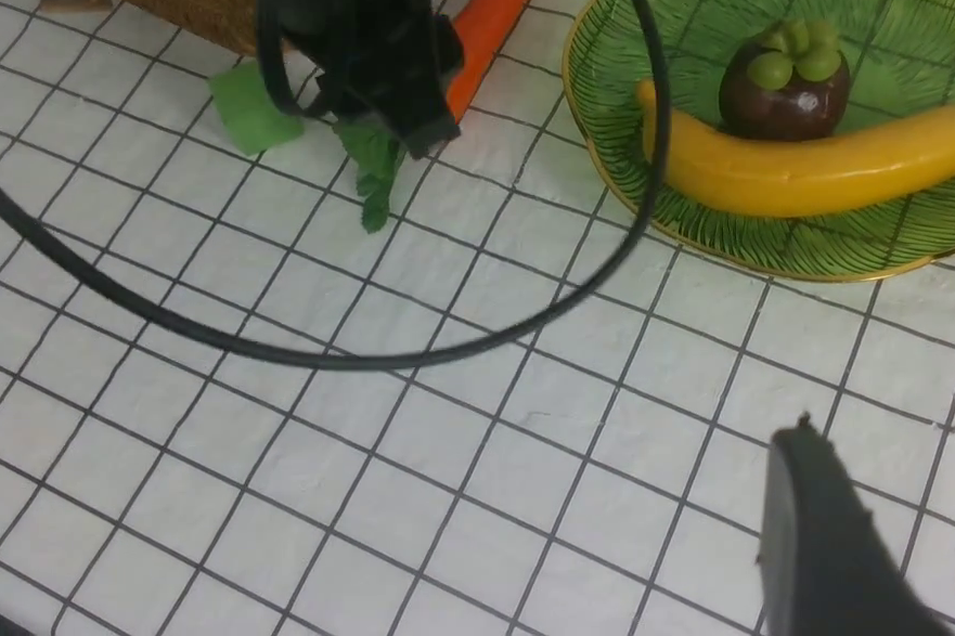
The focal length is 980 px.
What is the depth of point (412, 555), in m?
0.451
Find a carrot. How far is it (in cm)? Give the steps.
Location: (486, 20)
Edge pixels: (459, 14), (505, 40)
Apparent span = sqrt((505 - 459)^2 + (40 - 14)^2) = 53 px
Actual span: about 2.9 cm
Depth = focal length * actual span / apparent span = 980 * 2.9 / 53 = 53.6 cm
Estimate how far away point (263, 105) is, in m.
0.533
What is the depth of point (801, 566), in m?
0.086
